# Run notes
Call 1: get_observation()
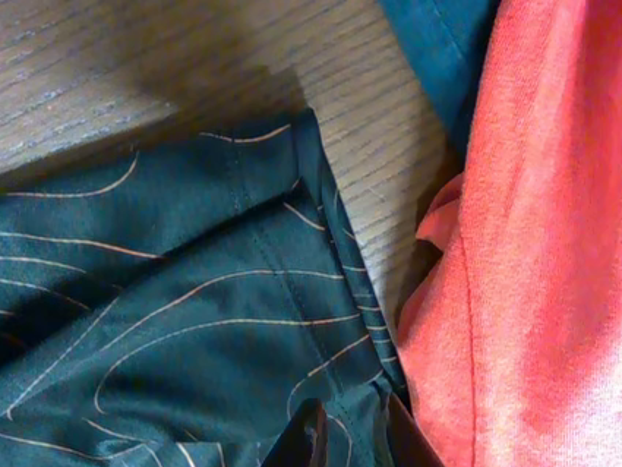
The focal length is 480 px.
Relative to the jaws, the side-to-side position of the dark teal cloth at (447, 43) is 28mm to the right.
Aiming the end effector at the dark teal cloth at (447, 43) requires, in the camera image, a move up.
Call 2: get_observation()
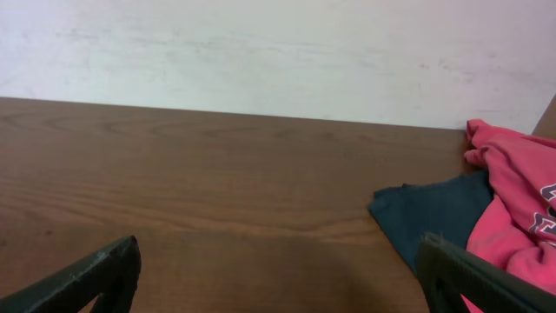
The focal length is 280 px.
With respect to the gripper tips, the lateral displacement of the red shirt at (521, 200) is 286mm to the right.
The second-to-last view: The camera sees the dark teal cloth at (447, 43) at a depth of 133mm.
